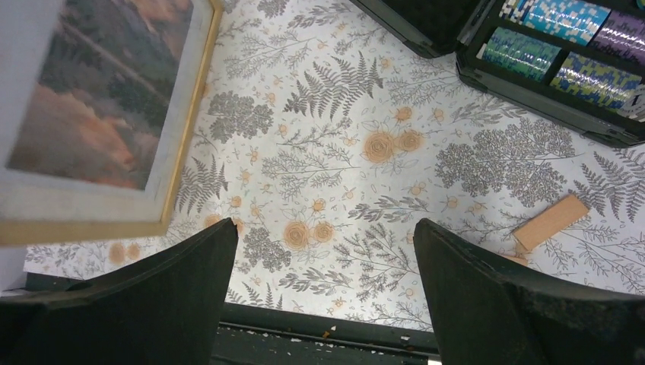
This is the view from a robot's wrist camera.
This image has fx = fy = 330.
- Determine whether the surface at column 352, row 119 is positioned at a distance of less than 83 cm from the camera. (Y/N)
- Y.
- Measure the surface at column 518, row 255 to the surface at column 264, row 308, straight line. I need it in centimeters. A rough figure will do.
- Roughly 35 cm in a straight line.
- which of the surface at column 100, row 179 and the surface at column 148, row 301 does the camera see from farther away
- The surface at column 100, row 179 is more distant.
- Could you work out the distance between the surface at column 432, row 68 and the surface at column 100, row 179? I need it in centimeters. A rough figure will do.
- About 45 cm apart.
